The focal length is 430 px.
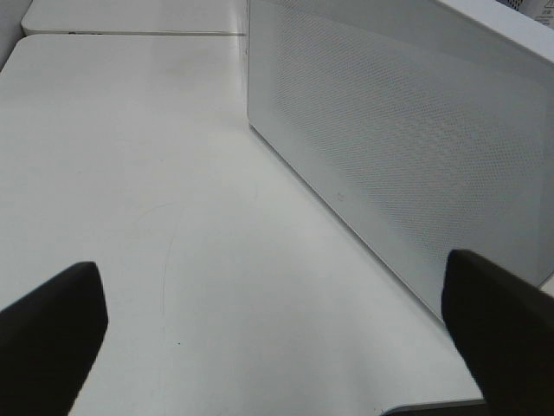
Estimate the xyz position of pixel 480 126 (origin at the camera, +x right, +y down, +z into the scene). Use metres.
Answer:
(0.130, -0.039, 0.272)

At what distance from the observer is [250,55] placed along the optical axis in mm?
469

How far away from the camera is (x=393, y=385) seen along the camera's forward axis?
1.157ft

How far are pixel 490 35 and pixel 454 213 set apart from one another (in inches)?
5.08

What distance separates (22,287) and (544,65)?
1.426ft

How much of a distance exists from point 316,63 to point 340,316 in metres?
0.229

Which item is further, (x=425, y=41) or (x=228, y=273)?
(x=228, y=273)

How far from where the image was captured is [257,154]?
1.706 ft

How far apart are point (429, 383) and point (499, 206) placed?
166mm

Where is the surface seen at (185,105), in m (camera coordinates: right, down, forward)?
(-0.120, -0.112, 0.575)

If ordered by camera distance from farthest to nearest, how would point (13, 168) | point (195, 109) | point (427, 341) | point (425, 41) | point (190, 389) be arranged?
point (195, 109) → point (13, 168) → point (427, 341) → point (190, 389) → point (425, 41)

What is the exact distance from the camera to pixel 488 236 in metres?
0.301

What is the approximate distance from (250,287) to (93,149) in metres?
0.261

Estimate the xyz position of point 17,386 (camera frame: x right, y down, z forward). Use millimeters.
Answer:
(-49, 38, 83)

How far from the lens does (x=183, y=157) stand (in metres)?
0.511

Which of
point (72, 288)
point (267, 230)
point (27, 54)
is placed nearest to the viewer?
point (72, 288)

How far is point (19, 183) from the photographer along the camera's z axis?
47.1 cm

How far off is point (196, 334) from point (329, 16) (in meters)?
0.287

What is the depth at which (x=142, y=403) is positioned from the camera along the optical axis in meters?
0.334

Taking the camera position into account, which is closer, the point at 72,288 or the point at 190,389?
the point at 72,288

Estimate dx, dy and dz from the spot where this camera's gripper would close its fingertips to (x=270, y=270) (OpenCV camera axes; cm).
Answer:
(-0.5, 4.8, 29.5)

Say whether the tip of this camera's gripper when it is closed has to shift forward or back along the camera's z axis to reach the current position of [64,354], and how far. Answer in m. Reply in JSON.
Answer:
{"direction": "back", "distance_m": 0.021}

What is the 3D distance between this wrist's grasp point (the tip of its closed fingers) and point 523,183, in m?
0.211

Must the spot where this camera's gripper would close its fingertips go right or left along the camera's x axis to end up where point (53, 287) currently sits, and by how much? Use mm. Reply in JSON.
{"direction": "left", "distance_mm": 52}

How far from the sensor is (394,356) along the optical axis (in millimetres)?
368

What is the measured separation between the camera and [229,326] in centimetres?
37.8

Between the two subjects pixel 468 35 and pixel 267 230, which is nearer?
pixel 468 35
